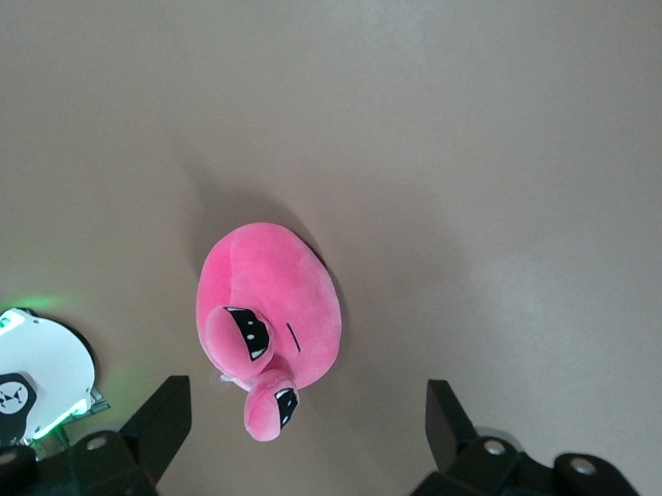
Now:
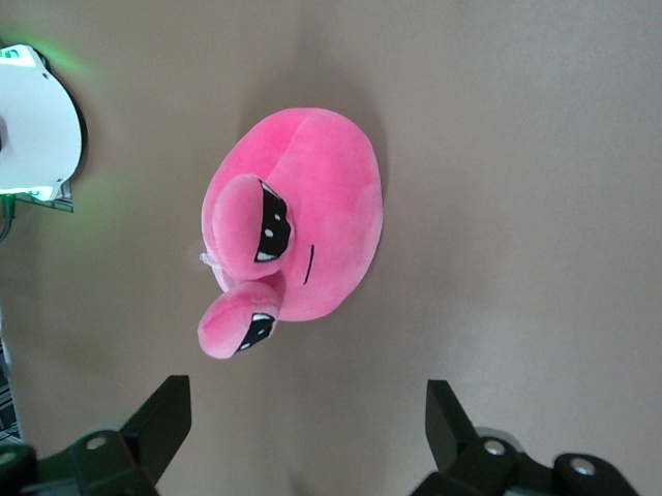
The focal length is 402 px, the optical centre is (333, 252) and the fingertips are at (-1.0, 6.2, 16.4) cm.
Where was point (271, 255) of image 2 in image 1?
[261, 349]
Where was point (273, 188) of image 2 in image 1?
[237, 305]
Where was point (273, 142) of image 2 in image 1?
[220, 272]
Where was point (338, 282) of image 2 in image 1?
[323, 335]
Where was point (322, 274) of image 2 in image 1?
[307, 337]
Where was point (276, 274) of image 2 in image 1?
[274, 358]
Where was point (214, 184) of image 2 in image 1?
[199, 326]
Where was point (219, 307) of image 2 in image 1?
[250, 404]
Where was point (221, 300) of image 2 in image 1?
[249, 398]
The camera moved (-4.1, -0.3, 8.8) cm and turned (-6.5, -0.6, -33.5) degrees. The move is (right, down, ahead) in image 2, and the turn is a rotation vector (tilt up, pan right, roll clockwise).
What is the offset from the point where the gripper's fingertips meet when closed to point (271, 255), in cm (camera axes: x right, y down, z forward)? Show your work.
In image 1: (261, 349)
Lens distortion: small
With the camera's turn undone = (261, 349) rotated by (6.5, 0.6, 33.5) degrees = (238, 251)
Parallax in x = 238 - 271 = -33 px
Pixels from centre = 238 - 333 = -95 px
Depth = (focal length × move right - pixels from centre × move ahead) / parallax = (402 × (-4.1) - (-95) × 8.8) / (-33) = (-1648.2 - (-836)) / (-33) = -812.2 / (-33) = 24.6 cm
Right of the camera = (x - centre x) × depth / focal length = (271 - 333) × 24.6 / 402 = -3.8 cm
Down from the camera = (y - centre y) × depth / focal length = (255 - 252) × 24.6 / 402 = 0.2 cm
From the fingertips = (right, down, depth) - fingertips = (-3.8, 0.2, 24.6) - (-1.0, 6.2, 16.4) = (-2.8, -6.0, 8.2) cm
Would closing now pinch that exact spot? no
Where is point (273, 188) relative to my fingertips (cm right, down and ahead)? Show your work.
In image 1: (237, 305)
Lens distortion: small
With the camera's turn undone = (237, 305) rotated by (6.5, 0.6, 33.5) degrees = (241, 201)
Parallax in x = 241 - 273 = -32 px
Pixels from centre = 241 - 333 = -92 px
Depth = (focal length × move right - pixels from centre × move ahead) / parallax = (402 × (-4.1) - (-92) × 8.8) / (-32) = (-1648.2 - (-809.6)) / (-32) = -838.6 / (-32) = 26.2 cm
Right of the camera = (x - centre x) × depth / focal length = (273 - 333) × 26.2 / 402 = -3.9 cm
Down from the camera = (y - centre y) × depth / focal length = (188 - 252) × 26.2 / 402 = -4.2 cm
From the fingertips = (right, down, depth) - fingertips = (-3.9, -4.2, 26.2) - (-1.0, 6.2, 16.4) = (-2.9, -10.4, 9.8) cm
Would closing now pinch that exact spot? no
